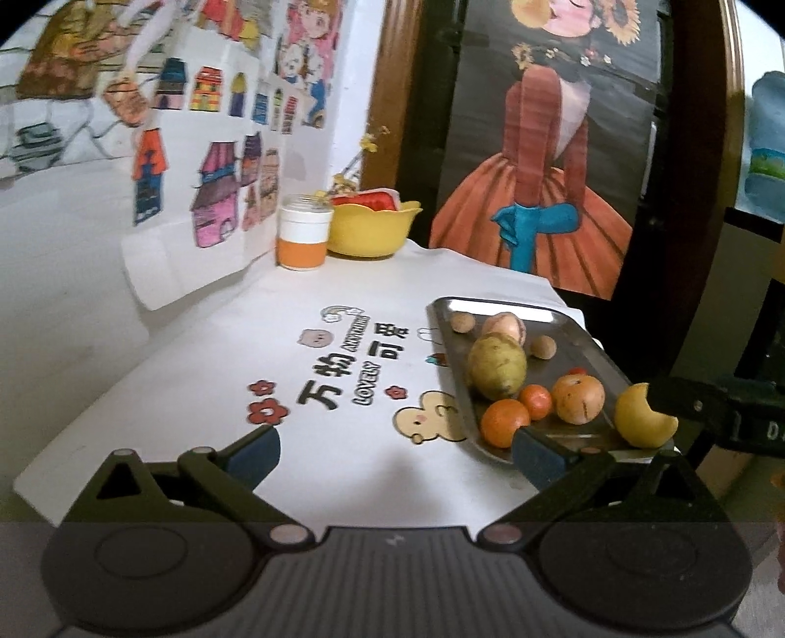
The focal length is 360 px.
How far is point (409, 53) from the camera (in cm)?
58.6
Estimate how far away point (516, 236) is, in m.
0.94
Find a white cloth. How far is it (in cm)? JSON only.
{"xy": [347, 468], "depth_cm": 21.3}
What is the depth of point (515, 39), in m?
0.69
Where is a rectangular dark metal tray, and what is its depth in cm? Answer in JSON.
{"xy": [576, 348], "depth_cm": 41.6}
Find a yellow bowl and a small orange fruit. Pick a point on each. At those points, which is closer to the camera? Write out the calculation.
Yellow bowl: at (361, 231), depth ≈ 57.2 cm
Small orange fruit: at (505, 415), depth ≈ 22.4 cm
Depths: 22.4 < 57.2
Answer: small orange fruit
